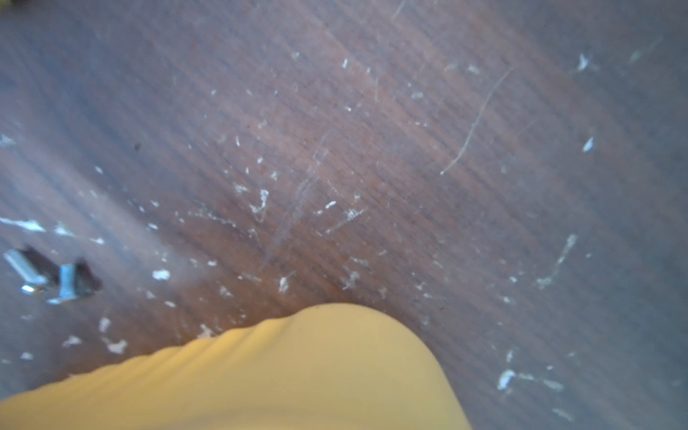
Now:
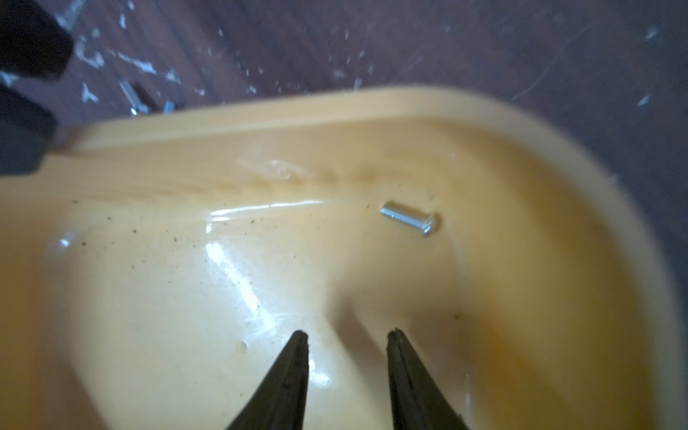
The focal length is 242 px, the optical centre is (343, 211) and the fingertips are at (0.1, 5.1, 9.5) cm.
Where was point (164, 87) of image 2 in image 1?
[58, 244]
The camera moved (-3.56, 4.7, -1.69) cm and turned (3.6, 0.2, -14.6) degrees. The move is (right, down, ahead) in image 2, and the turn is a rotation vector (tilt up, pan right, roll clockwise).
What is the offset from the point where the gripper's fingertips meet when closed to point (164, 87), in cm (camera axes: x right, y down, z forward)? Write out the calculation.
Same point in image 1: (58, 244)
Lens distortion: small
Without the rotation = (58, 244) rotated by (-3.6, -0.2, 14.6) degrees = (55, 186)
Disparity in x = 55 - 164 = -109 px
Pixels from centre = 55 - 343 = -288 px
Depth = (focal length * move right - pixels from centre * move ahead) / disparity = (242 * (-3.56) - (-288) * (-1.69)) / (-109) = (-861.52 - 486.72) / (-109) = -1348.24 / (-109) = 12.4 cm
Right of the camera ≈ -9.2 cm
Down from the camera ≈ -5.9 cm
Offset = (right, down, depth) - fingertips = (-9.2, -5.9, 12.4) - (0.1, 5.1, 9.5) = (-9.3, -11.0, 2.9) cm
Between the fingers? no
